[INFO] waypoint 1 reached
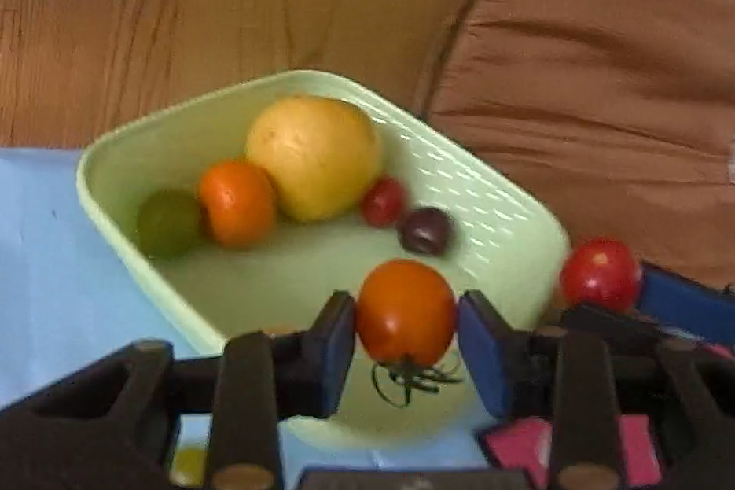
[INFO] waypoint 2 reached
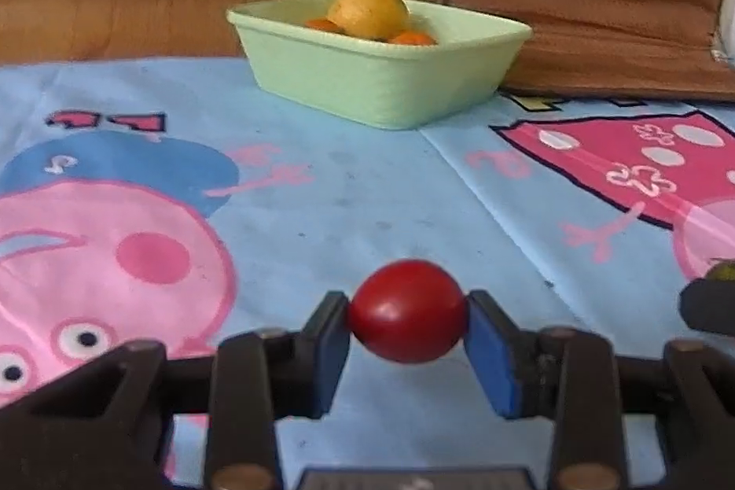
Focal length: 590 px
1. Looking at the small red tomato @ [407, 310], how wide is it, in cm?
2.7 centimetres.
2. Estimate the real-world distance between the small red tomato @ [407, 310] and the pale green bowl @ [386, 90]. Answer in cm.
20.4 centimetres.
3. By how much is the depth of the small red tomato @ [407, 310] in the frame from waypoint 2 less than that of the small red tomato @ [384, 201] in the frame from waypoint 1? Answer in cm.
16.1 centimetres.
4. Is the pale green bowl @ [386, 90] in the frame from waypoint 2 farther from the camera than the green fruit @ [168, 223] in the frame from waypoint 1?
Yes.
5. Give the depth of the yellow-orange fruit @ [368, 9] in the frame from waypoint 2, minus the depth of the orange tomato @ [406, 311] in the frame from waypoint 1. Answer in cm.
28.4 centimetres.
